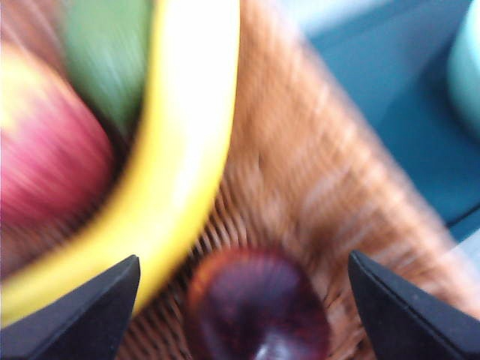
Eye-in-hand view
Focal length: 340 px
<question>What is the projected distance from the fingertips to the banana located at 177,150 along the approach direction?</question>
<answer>42 millimetres more.</answer>
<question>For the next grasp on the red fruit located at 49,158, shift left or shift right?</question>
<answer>Going by the photo, left.</answer>
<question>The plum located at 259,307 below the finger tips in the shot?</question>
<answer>Yes.</answer>
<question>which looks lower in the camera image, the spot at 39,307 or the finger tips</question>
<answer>The spot at 39,307 is lower in the camera image.</answer>
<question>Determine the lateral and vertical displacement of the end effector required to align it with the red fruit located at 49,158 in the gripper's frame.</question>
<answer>To line the gripper up with the red fruit located at 49,158 in its own frame, it should move 83 millimetres to the left and 29 millimetres up.</answer>
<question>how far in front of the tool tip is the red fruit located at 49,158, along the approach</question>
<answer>About 32 millimetres.</answer>
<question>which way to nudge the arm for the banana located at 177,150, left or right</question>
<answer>Pretty sure it's left.</answer>
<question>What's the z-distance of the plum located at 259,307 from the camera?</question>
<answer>Roughly 125 millimetres.</answer>
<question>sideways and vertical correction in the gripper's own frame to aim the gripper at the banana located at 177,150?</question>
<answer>In the end effector's frame, pointing the fingers straight at the banana located at 177,150 calls for a shift of 31 millimetres to the left and 30 millimetres up.</answer>
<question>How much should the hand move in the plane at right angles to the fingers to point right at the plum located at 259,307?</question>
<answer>Correction is 4 millimetres to the right and 17 millimetres down.</answer>
